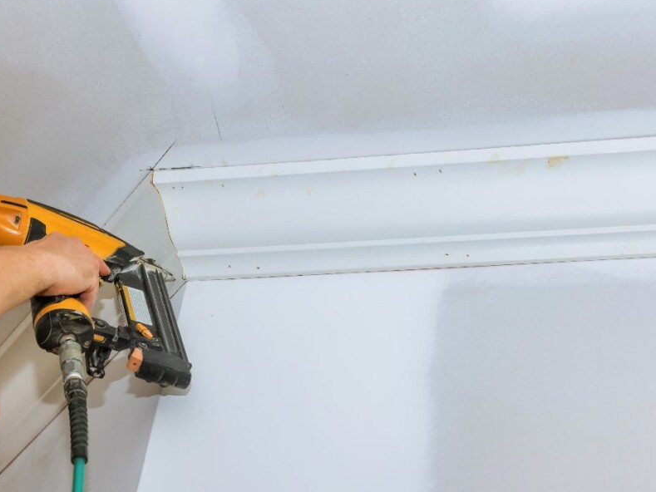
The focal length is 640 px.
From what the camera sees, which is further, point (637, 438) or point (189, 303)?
point (189, 303)

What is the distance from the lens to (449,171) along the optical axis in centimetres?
114

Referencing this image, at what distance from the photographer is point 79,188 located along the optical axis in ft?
3.98

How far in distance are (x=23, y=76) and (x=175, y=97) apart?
0.82ft

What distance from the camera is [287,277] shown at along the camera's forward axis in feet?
4.11

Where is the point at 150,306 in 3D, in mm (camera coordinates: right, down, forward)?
(-312, 106, 1121)

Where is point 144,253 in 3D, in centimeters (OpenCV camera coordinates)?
(-36, 1, 123)

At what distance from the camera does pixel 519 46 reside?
951 millimetres

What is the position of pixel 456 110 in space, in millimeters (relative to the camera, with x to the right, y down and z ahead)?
(208, -220, 1052)

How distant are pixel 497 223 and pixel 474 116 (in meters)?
0.22

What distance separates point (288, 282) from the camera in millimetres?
1245

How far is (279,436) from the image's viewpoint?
1.03 meters

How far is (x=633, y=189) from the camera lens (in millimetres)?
1126

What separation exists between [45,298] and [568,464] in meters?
0.79

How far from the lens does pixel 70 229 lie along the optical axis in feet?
3.47

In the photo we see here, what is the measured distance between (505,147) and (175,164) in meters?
0.59

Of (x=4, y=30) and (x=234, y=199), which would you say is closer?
(x=4, y=30)

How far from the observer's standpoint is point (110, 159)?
116cm

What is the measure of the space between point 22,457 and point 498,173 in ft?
3.81

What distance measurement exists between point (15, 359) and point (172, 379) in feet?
2.08
